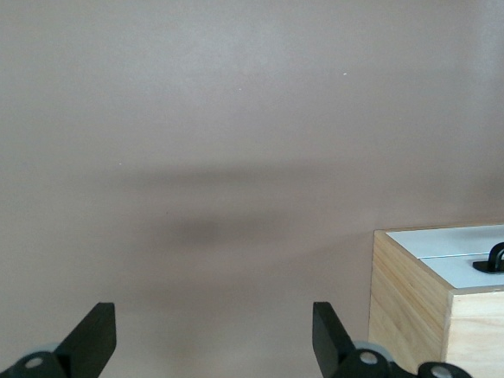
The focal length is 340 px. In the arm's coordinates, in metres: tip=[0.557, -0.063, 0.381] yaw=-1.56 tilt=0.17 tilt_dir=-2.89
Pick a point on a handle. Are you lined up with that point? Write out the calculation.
Handle: pixel (497, 259)
Where the gripper would land: (219, 161)
Offset right in the picture ≈ 0.356 m
Offset up in the picture ≈ -0.110 m
Picture right, in the arm's axes = (cos(yaw), sin(yaw)) = (cos(-1.56), sin(-1.56)) = (0.011, -1.000)
Picture up, in the arm's axes = (-sin(yaw), cos(yaw)) = (1.000, 0.011)
Move = offset right × picture right + offset up × picture up = 0.356 × (0.011, -1.000) + (-0.110) × (1.000, 0.011) = (-0.106, -0.357) m
Goal = tip + move = (0.557, -0.063) + (-0.106, -0.357) = (0.451, -0.420) m
Length of the move = √((-0.106)² + (-0.357)²) = 0.372 m
Lined up (within 0.02 m)? 0.372 ≥ 0.02, so no
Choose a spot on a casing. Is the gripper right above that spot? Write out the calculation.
Casing: pixel (441, 304)
Where the gripper would land: (219, 161)
Offset right in the picture ≈ 0.266 m
Offset up in the picture ≈ -0.150 m
Picture right, in the arm's axes = (cos(yaw), sin(yaw)) = (cos(-1.56), sin(-1.56)) = (0.011, -1.000)
Picture up, in the arm's axes = (-sin(yaw), cos(yaw)) = (1.000, 0.011)
Move = offset right × picture right + offset up × picture up = 0.266 × (0.011, -1.000) + (-0.150) × (1.000, 0.011) = (-0.147, -0.268) m
Goal = tip + move = (0.557, -0.063) + (-0.147, -0.268) = (0.410, -0.331) m
Length of the move = √((-0.147)² + (-0.268)²) = 0.306 m
Lined up (within 0.02 m)? 0.306 ≥ 0.02, so no
